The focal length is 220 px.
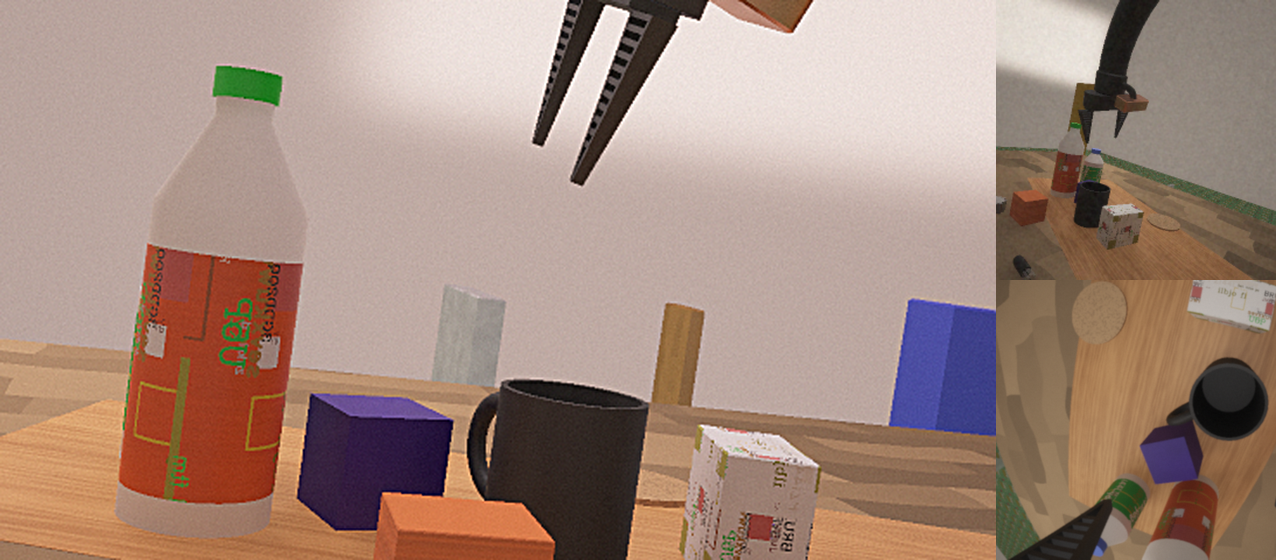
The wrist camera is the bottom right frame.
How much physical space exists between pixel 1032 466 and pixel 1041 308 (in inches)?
12.75

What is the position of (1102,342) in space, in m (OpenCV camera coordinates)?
(-0.047, -0.102, 0.281)

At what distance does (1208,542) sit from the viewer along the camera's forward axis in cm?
20.1

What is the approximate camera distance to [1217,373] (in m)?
0.237

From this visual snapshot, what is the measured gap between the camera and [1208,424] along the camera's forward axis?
20.1cm

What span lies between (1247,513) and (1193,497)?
4.59 inches

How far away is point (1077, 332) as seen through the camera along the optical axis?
291 mm

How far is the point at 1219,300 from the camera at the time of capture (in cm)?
15.8

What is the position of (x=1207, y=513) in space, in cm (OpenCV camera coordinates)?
(8.1, 11.1, 23.3)

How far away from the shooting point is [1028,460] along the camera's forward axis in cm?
44.9

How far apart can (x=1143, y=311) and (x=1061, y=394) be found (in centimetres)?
18.3

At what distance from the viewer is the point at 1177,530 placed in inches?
8.01

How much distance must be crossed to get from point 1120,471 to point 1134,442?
6.4 centimetres

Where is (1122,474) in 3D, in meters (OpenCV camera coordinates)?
(-0.023, 0.086, 0.349)

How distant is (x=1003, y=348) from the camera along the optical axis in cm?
37.3

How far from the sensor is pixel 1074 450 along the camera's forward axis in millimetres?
373
